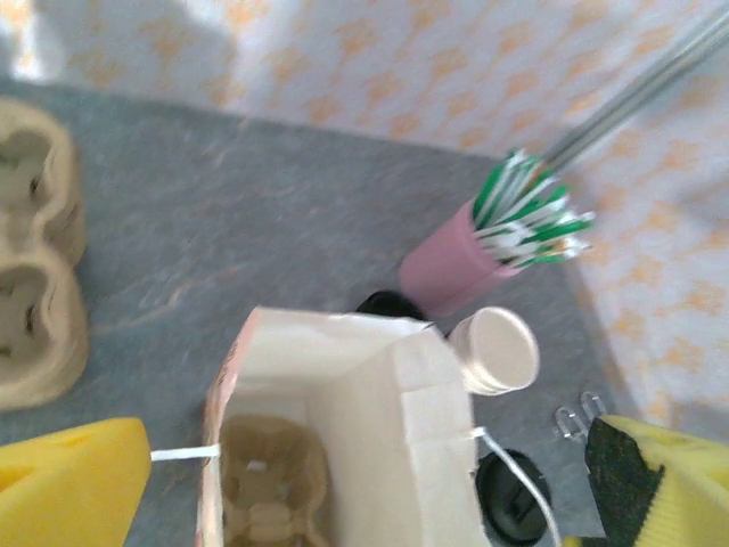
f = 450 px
Suppose you trimmed away the right half of the picture. Would most of the brown cup carrier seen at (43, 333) remain?

yes

An arm moving in from the image's left side grabs the first object it reaches horizontally. Which is it, the black lid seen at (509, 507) or the brown cup carrier?

the brown cup carrier

Discarding the one that sits higher in the picture, which of the brown cup carrier or the black lid is kept?

the black lid

Which side of the image centre has room free of the black lid, left or right?

left

